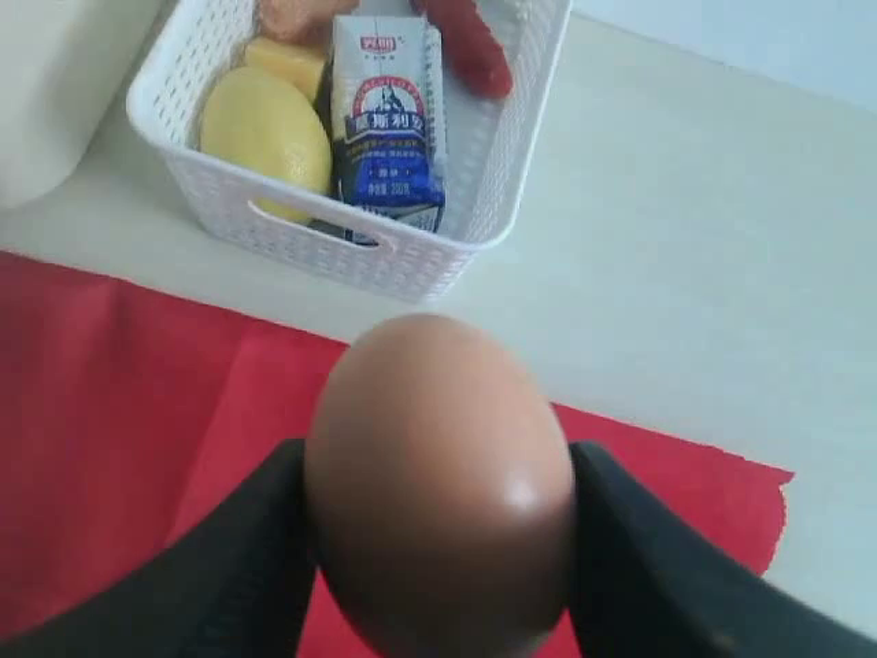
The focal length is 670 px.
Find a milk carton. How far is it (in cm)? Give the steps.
Position in the image: (389, 121)
Edges: (330, 127), (444, 121)
Size in the image = √((444 - 330)² + (127 - 121)²) = 114 px
Physical size ≈ 5.2 cm
Depth = focal length · physical size / size in the image = 670 · 5.2 / 114 = 30.6 cm
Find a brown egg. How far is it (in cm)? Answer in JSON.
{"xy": [439, 487], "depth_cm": 8.9}
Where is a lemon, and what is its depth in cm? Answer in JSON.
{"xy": [263, 126], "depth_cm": 28.4}
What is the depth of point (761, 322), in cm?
35.9
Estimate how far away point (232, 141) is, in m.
0.28
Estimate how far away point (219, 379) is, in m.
0.30
